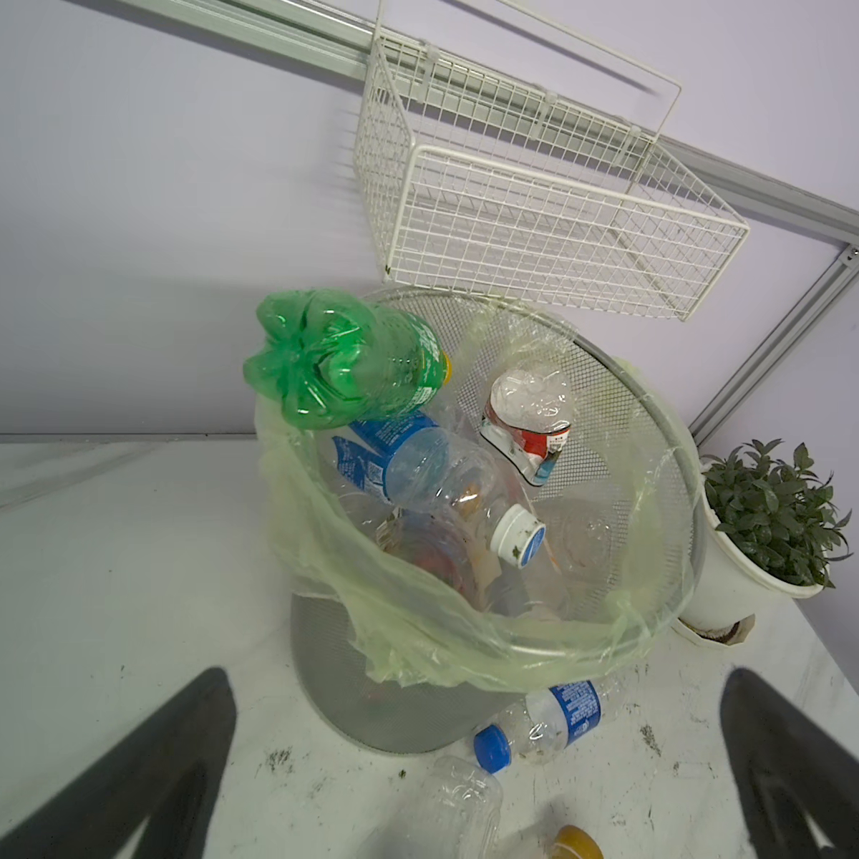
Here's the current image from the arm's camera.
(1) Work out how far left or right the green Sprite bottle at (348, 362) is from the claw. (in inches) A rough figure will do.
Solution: Best guess: 2 inches left.
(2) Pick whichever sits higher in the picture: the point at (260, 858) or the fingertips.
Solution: In the picture, the fingertips appear higher than the point at (260, 858).
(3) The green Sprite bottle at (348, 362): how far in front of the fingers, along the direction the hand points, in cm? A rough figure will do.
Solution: 14 centimeters ahead.
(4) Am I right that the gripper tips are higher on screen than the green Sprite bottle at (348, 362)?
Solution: No.
